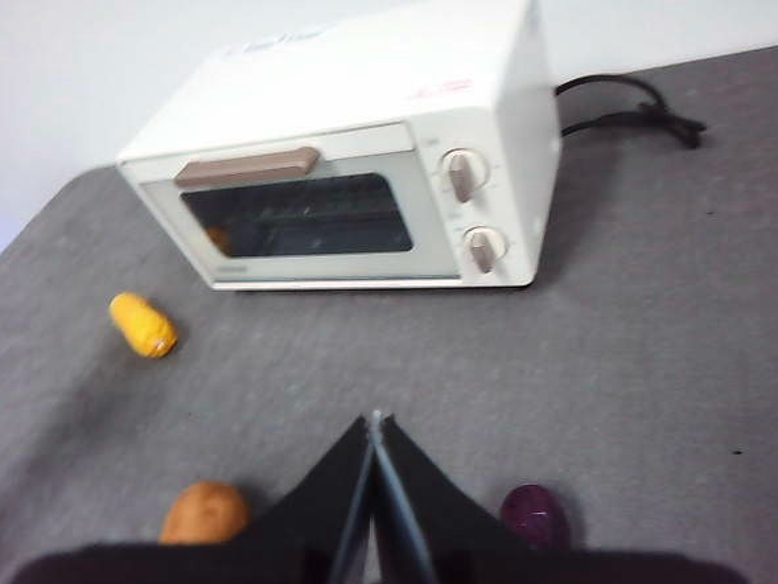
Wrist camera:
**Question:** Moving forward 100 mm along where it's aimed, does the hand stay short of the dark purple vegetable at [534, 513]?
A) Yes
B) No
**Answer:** A

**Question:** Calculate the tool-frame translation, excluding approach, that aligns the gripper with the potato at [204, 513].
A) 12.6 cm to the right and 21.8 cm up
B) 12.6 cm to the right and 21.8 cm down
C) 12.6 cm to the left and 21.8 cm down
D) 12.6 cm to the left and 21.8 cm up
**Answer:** C

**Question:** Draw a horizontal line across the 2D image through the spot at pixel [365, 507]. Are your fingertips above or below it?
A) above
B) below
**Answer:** A

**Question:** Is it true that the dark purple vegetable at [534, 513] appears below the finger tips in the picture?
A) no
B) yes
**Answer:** B

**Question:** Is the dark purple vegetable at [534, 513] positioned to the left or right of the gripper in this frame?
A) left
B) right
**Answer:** B

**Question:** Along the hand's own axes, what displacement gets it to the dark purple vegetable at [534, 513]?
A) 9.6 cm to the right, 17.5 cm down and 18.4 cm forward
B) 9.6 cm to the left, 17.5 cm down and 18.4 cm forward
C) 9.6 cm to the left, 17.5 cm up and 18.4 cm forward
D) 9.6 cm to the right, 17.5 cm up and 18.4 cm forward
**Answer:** A

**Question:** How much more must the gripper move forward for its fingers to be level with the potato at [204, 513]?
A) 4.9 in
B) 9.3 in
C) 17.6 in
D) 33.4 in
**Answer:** B

